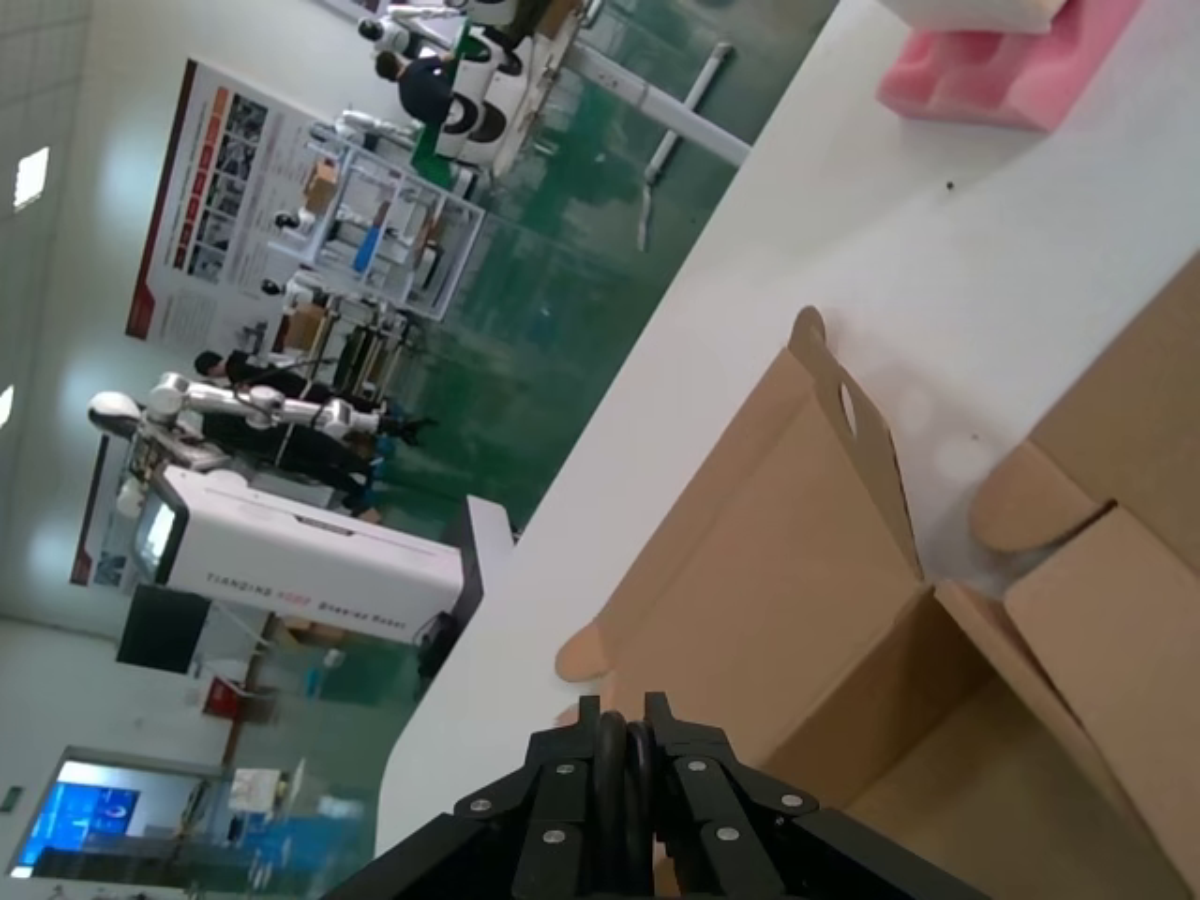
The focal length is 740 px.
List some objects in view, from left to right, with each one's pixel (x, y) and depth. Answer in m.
- blue screen: [70, 812]; 5.847 m
- black monitor: [162, 525]; 2.092 m
- black monitor: [164, 627]; 6.202 m
- white robot cabinet: [203, 529]; 2.018 m
- wall poster: [239, 156]; 5.848 m
- brown cardboard box: [304, 323]; 6.228 m
- brown cardboard box: [321, 188]; 5.823 m
- metal frame cart: [387, 235]; 5.957 m
- brown cardboard box: [784, 604]; 0.311 m
- pink foam block: [977, 77]; 0.330 m
- brown cardboard box: [1112, 617]; 0.198 m

